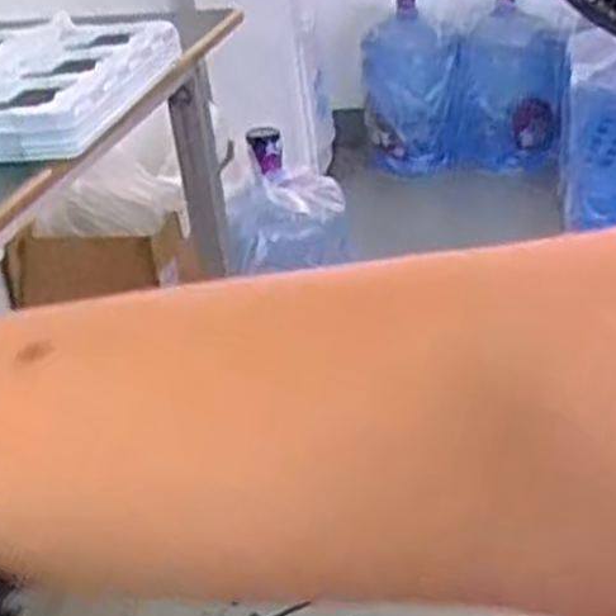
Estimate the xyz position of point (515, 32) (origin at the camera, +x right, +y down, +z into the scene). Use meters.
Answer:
(0.513, -0.671, 2.515)

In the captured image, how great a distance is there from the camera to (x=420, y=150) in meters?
2.74

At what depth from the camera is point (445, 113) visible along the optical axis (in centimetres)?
265.3

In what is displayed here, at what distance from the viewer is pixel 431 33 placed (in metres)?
2.50

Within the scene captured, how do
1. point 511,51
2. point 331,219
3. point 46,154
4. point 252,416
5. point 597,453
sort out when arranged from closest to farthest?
1. point 597,453
2. point 252,416
3. point 46,154
4. point 331,219
5. point 511,51

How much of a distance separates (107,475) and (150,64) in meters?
0.83

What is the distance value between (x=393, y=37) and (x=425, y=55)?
89 mm

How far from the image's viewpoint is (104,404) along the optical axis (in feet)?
0.70

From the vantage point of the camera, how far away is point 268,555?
0.22m

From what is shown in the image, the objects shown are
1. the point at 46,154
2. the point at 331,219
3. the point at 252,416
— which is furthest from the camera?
the point at 331,219

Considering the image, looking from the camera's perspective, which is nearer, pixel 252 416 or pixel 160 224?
pixel 252 416

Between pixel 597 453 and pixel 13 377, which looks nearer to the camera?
pixel 597 453

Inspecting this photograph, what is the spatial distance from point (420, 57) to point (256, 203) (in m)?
1.12

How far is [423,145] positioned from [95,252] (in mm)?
1251

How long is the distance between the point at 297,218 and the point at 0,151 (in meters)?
0.83

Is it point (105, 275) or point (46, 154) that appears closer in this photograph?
point (46, 154)

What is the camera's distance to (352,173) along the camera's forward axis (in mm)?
2800

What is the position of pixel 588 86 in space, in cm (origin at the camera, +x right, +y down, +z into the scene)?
(66.5, -51.6, 238.8)

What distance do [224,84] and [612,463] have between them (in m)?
2.40

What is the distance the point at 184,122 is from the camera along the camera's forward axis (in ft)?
4.09

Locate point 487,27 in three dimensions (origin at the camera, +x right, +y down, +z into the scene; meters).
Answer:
(0.446, -0.685, 2.529)

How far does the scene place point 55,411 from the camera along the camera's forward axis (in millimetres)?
214

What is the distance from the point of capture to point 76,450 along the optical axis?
0.703 feet
